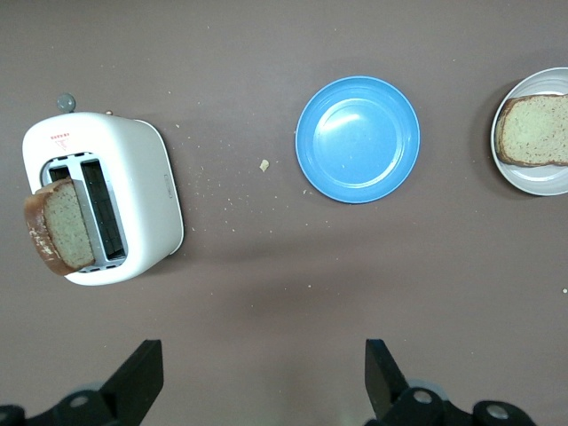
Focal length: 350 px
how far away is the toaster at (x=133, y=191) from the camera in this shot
43.7 centimeters from the camera.
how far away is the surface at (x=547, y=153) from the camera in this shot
54.4 centimeters from the camera.
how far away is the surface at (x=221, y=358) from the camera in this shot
64.4 centimeters from the camera.
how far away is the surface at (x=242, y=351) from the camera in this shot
64.0 centimeters from the camera.
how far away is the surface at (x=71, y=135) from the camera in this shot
41.6 centimeters from the camera.
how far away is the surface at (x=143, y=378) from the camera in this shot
13.1 centimeters from the camera.
